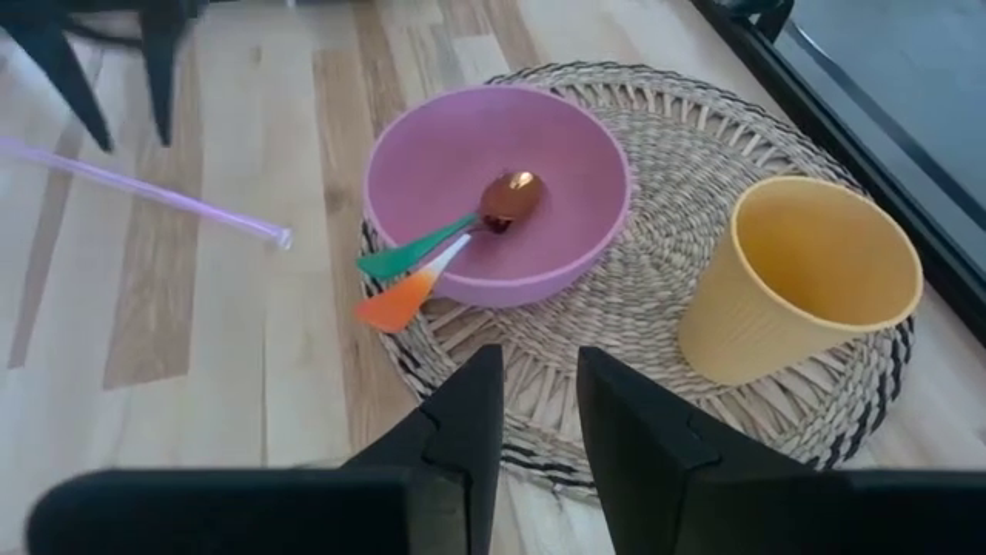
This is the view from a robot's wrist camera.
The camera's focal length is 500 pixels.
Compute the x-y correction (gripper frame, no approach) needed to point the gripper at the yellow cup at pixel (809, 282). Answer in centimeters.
Right by 15.5 cm; down by 3.9 cm

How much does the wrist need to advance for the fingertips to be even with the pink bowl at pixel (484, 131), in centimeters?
25.3 cm

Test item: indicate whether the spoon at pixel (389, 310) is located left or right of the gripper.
Left

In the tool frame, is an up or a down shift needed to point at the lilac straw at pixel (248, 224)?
Down

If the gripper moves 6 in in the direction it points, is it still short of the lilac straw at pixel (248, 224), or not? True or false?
True

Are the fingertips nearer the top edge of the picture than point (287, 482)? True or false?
True

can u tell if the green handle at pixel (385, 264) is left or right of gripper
Left

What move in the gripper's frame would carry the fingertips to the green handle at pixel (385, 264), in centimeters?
Left by 6.3 cm; down by 2.3 cm; forward by 13.1 cm

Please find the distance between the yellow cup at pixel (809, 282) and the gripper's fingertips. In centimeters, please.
21.8 cm

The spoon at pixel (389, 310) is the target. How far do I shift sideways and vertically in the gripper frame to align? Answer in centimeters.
Left by 5.4 cm; down by 2.8 cm

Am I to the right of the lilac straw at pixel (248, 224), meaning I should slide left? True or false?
True

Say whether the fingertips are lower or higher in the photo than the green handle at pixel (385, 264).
Lower

